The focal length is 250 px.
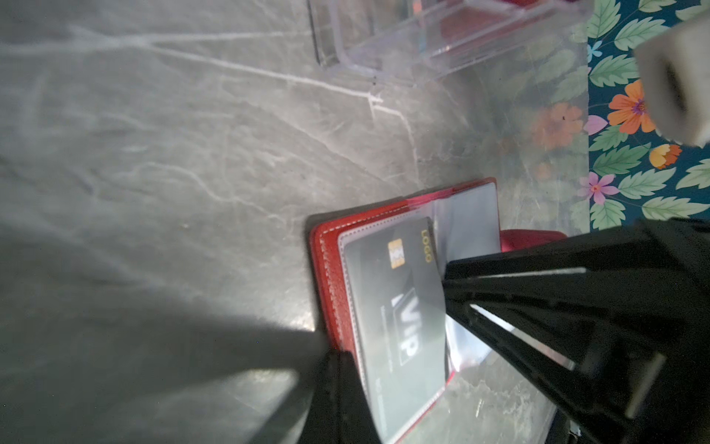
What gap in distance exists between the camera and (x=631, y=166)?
18.59 inches

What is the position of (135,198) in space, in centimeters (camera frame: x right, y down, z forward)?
(-5.4, -0.6, 6.4)

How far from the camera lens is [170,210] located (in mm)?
68

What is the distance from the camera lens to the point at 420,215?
12.0 centimetres

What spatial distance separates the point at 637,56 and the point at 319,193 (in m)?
0.702

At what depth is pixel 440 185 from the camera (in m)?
0.147

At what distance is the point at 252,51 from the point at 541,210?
0.321 metres

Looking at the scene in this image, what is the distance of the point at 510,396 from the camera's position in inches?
8.94

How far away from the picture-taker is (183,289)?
7.0cm

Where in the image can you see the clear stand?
(384, 50)

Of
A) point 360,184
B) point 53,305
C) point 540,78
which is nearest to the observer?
point 53,305

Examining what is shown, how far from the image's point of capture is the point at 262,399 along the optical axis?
3.31 inches

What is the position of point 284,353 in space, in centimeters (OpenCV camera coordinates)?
(-2.1, 4.4, 8.9)

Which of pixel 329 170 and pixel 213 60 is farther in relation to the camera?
pixel 329 170

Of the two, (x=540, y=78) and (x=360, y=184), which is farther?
(x=540, y=78)

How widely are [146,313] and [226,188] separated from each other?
3.8 centimetres

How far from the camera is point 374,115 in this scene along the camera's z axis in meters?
0.114
